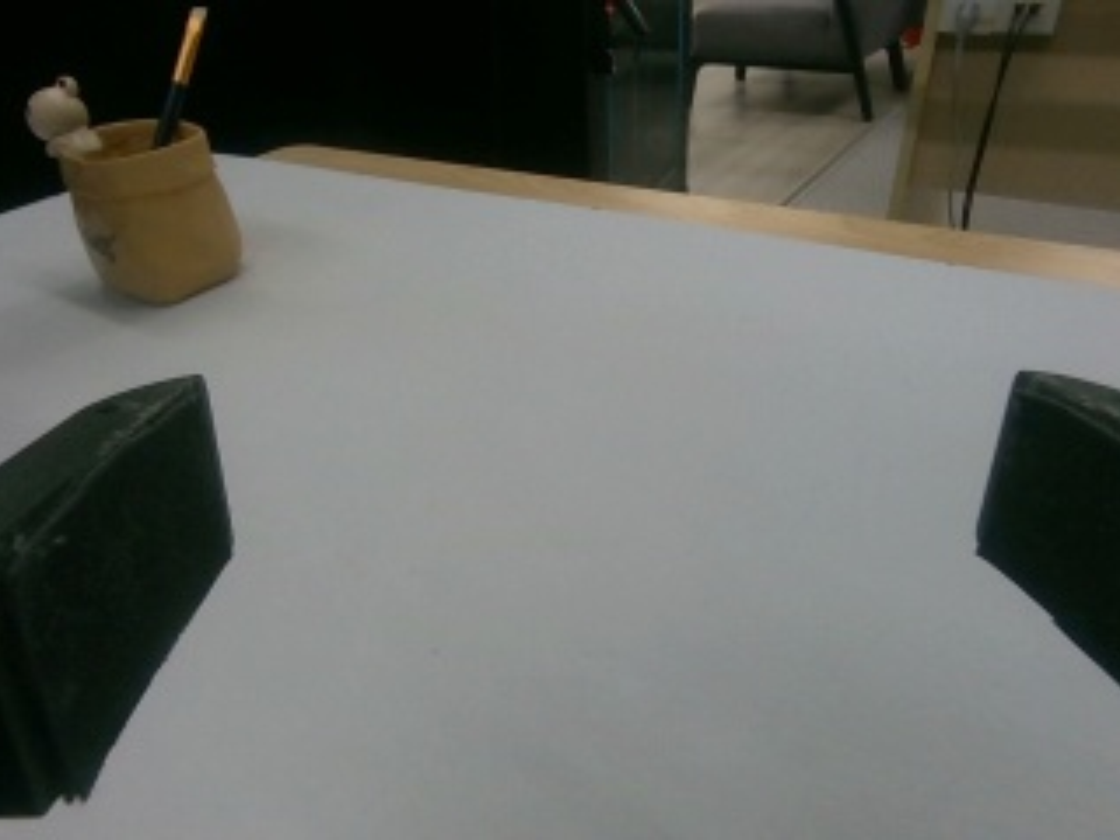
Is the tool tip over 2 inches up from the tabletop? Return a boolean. true
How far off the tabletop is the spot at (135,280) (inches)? about 0.6 inches
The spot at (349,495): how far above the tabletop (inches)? about 0.0 inches
